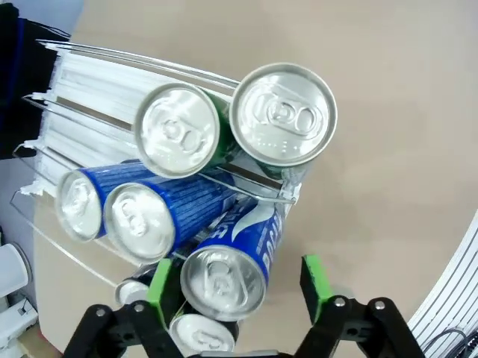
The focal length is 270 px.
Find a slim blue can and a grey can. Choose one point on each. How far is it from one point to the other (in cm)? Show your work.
Slim blue can: at (225, 275), depth ~ 14.8 cm
Grey can: at (282, 110), depth ~ 12.4 cm
Difference across the image ~ 9.3 cm
Depth difference = 14.8 - 12.4 = 2.4 cm
Distance = sqrt(difference across the image**2 + depth difference**2) = sqrt(9.3**2 + 2.4**2) = 9.6 cm
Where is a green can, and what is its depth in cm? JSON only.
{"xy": [181, 130], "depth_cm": 13.9}
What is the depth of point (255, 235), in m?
0.173
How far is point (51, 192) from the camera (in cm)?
34.3
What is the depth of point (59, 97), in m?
0.312
